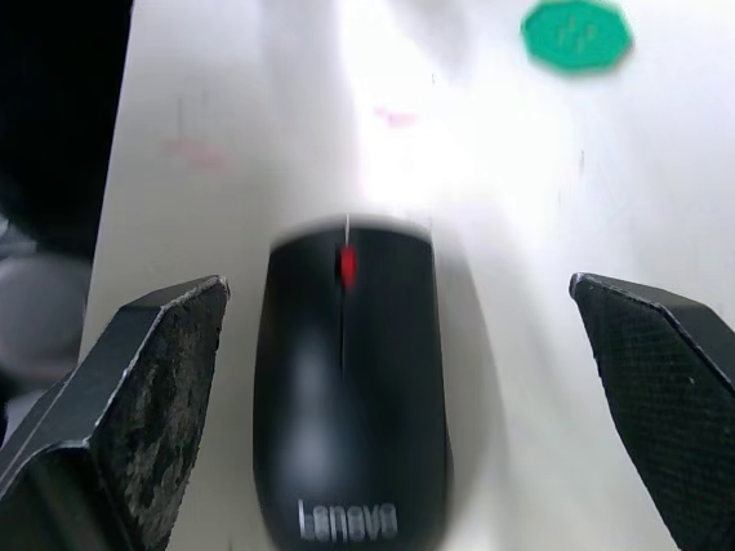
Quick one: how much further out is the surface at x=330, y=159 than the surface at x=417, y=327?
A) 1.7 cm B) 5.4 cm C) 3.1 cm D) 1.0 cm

B

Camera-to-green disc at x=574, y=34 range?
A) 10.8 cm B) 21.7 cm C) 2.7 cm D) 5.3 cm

B

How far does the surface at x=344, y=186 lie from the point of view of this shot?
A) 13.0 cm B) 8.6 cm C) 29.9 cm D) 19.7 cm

D

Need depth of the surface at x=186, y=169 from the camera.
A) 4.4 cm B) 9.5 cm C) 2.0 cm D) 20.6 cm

D

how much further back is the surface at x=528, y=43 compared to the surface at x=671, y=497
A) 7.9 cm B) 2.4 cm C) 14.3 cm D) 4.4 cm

C

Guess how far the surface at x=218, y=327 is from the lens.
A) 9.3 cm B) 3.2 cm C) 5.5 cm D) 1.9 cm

A

